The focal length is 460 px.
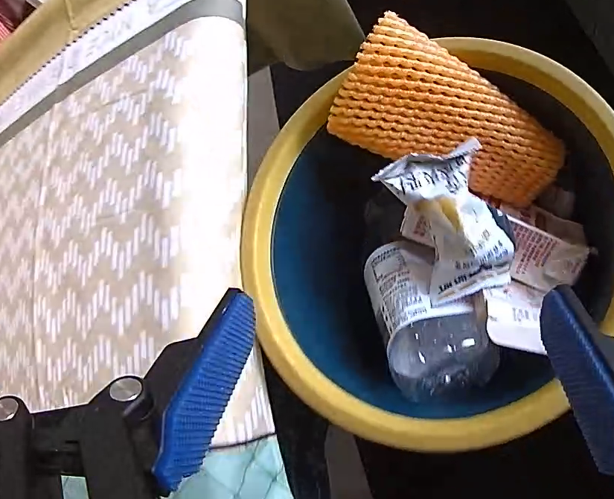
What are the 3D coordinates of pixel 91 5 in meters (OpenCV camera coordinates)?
(-0.227, -0.227, 0.376)

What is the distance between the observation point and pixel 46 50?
1.351 feet

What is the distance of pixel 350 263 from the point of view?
34.1cm

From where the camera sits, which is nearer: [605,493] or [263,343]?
[263,343]

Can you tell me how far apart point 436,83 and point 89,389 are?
28.4cm

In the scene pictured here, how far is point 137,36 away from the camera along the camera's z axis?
322mm

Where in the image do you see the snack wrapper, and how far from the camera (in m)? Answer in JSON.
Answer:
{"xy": [449, 219], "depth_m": 0.237}

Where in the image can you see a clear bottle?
(426, 331)

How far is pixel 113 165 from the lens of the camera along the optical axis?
11.60 inches

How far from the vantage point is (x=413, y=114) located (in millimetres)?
241

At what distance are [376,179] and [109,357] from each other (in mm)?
195

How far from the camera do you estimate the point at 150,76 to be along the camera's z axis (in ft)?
0.975

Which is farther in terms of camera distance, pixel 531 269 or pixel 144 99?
pixel 144 99

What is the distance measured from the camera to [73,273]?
29.4 centimetres

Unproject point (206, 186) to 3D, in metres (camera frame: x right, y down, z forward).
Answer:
(-0.058, -0.035, 0.259)

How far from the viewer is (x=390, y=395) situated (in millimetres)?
244

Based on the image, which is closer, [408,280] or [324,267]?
[408,280]

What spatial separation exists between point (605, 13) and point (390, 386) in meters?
0.731

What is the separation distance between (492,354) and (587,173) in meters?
0.115
